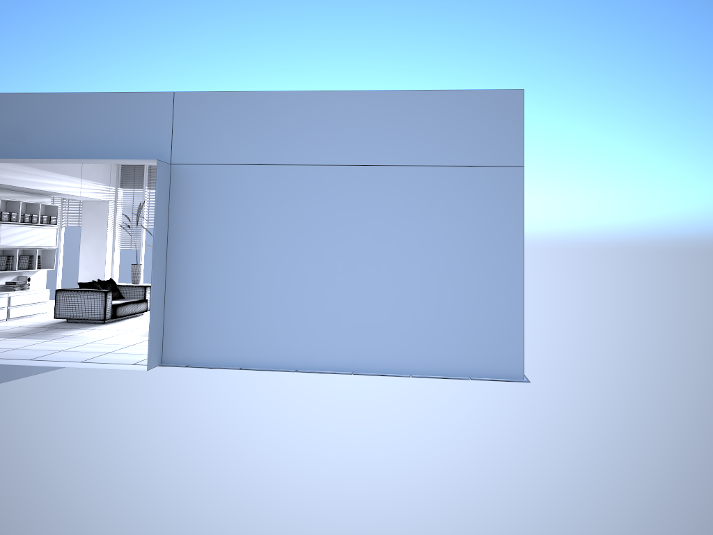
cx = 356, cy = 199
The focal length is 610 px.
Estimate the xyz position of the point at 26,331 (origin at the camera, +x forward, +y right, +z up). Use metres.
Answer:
(8.95, -4.81, -1.93)

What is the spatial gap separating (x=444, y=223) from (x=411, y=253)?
479 millimetres

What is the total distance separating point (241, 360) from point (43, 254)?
23.4 feet

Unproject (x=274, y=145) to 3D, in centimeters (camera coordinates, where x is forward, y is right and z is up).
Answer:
(682, -91, 60)

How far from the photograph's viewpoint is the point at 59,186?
450 inches

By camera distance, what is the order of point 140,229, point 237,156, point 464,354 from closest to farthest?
point 464,354 < point 237,156 < point 140,229

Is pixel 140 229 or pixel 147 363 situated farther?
pixel 140 229

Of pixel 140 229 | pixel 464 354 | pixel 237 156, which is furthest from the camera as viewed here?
pixel 140 229

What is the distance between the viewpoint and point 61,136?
7.11m

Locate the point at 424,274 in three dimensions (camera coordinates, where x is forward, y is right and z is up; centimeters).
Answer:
(653, 72, -80)

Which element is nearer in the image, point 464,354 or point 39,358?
point 464,354

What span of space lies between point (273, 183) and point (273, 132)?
1.87 ft

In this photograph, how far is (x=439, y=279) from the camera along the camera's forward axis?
651 centimetres

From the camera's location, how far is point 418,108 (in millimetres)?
6683

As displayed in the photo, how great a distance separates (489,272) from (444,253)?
506 millimetres

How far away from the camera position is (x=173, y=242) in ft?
22.5

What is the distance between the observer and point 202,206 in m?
6.86

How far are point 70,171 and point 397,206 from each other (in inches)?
311

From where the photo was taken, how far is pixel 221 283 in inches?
266

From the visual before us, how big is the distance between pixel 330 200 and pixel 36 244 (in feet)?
23.8

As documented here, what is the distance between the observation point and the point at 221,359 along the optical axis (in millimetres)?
6691

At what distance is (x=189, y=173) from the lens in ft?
22.7
